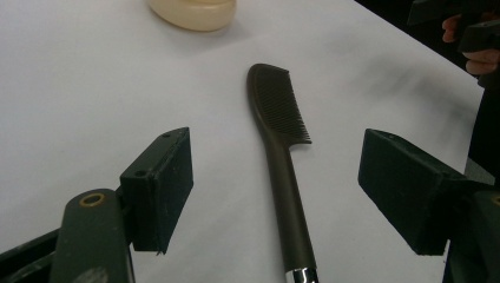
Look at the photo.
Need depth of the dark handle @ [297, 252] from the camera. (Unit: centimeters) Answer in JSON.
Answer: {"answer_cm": 15.0}
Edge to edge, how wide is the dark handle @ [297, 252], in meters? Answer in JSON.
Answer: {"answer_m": 0.019}
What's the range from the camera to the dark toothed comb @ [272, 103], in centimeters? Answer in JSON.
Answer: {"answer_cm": 24.1}
